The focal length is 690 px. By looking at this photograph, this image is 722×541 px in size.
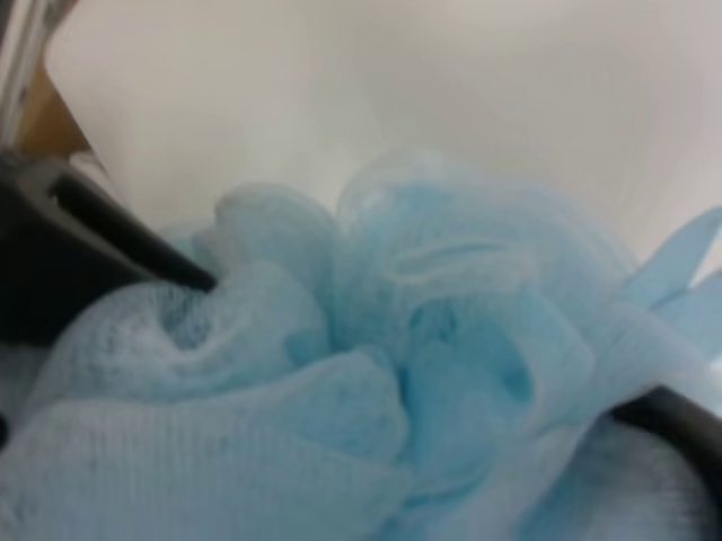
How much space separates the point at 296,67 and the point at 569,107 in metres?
0.19

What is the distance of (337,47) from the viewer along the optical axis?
0.46 metres

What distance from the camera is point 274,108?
48.0 centimetres

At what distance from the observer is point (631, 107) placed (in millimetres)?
365

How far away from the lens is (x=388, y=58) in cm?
44.1

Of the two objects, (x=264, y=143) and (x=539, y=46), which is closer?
(x=539, y=46)

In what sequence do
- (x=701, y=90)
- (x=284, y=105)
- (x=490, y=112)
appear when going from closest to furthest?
(x=701, y=90), (x=490, y=112), (x=284, y=105)

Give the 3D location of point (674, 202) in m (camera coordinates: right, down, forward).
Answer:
(0.153, -0.041, 0.349)

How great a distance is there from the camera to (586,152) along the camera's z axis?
374mm

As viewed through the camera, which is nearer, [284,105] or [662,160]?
[662,160]

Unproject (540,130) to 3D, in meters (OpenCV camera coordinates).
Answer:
(0.096, -0.086, 0.387)

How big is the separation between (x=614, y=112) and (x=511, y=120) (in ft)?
0.18

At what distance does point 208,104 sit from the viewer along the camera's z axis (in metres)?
0.51

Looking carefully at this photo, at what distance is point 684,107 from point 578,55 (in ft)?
0.21

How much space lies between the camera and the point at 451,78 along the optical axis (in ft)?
1.37

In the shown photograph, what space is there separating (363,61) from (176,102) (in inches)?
6.35

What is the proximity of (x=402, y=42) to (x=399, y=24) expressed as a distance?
0.01m

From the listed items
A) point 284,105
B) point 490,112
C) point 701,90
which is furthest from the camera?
point 284,105

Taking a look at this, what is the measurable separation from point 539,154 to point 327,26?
0.18 meters

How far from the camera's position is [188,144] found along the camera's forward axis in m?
0.52

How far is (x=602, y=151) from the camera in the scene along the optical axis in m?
0.37

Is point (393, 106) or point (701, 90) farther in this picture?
point (393, 106)

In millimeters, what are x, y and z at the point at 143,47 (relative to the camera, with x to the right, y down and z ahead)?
(-178, -188, 555)
